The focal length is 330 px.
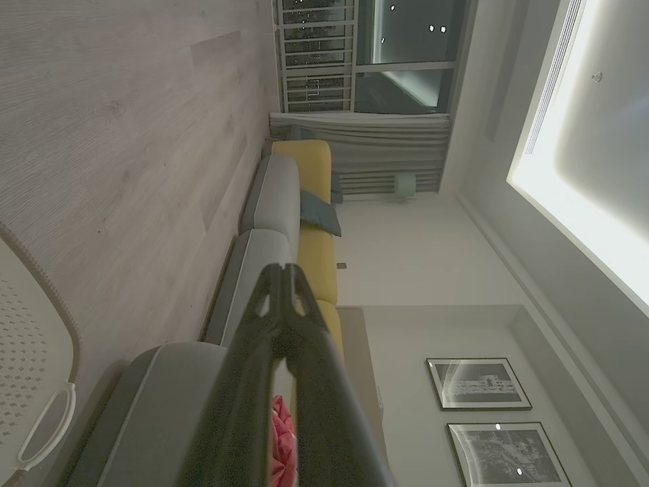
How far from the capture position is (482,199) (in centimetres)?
452.5

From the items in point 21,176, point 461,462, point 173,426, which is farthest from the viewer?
point 461,462

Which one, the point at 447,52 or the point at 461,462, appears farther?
the point at 447,52

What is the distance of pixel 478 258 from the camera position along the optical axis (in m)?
3.813

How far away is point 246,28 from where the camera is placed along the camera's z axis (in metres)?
2.551

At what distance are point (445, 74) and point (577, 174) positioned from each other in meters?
2.156

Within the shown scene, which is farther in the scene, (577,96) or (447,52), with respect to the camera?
(447,52)

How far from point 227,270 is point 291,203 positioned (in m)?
0.879

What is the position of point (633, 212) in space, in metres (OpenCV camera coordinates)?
(2.373, -0.244, 2.680)

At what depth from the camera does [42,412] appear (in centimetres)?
40.3

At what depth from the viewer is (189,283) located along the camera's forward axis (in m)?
1.297

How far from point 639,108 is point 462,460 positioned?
292.1cm

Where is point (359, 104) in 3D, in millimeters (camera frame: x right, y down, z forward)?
(462, -1897, 4495)

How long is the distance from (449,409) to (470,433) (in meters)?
0.204

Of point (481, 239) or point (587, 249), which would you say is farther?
point (481, 239)

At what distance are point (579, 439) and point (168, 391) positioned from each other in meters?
3.153

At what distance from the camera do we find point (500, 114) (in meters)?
4.097

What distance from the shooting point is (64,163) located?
612mm

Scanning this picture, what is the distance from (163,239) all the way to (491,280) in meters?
3.337

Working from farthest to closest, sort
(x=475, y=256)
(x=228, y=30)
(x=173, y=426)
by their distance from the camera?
(x=475, y=256) > (x=228, y=30) > (x=173, y=426)

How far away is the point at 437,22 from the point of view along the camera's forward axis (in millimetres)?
4060

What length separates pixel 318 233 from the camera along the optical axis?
3.140 m

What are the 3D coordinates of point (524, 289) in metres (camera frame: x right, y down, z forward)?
(1.968, 0.448, 3.449)
